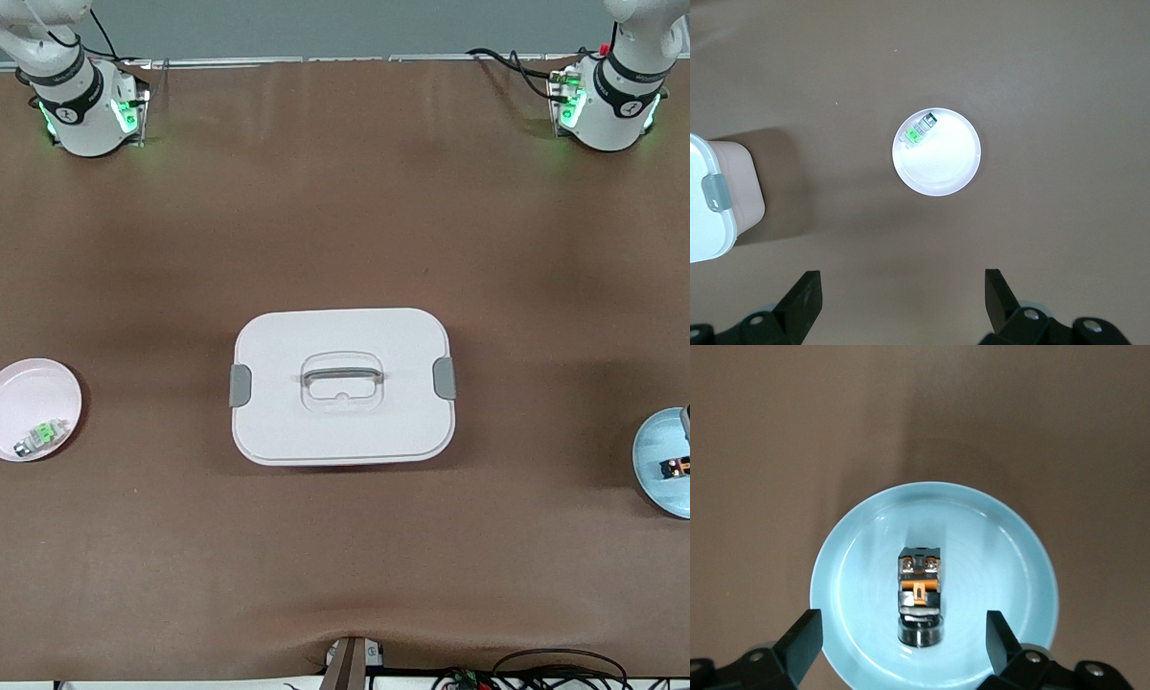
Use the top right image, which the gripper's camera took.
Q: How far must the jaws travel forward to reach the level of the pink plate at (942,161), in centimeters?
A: 44.1 centimeters
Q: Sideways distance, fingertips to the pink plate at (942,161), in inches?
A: right 2.3 inches
